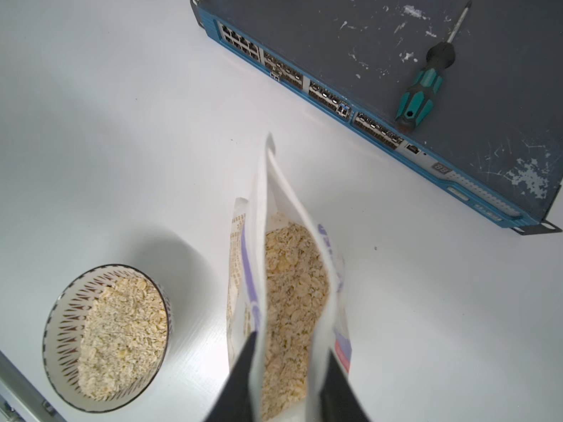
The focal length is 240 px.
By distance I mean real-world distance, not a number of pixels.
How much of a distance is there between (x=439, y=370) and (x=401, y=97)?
27.5cm

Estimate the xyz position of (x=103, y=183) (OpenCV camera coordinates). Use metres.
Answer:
(-0.223, -0.032, 0.305)

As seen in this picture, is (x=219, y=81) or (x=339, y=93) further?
(x=219, y=81)

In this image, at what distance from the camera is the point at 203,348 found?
0.266m

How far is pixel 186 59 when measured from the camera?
33.0cm

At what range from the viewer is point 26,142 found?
1.046 feet

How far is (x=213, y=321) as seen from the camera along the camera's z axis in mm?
270

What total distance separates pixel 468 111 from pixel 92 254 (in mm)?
451

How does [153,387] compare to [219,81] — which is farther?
[219,81]

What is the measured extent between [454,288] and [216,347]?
0.884 ft

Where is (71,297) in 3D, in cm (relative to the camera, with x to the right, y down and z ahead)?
(-20.0, 7.7, 23.4)

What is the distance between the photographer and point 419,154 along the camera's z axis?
0.264m

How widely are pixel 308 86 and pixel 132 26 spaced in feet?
0.897

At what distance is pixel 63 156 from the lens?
0.313 metres

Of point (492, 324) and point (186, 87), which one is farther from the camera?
point (186, 87)

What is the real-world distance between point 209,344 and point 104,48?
396mm

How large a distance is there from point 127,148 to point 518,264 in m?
0.484

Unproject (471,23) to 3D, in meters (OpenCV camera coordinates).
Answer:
(0.219, -0.201, 0.269)

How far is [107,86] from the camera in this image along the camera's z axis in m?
0.328

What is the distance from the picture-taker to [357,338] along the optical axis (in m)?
0.261

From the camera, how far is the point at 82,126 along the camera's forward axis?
0.319 meters
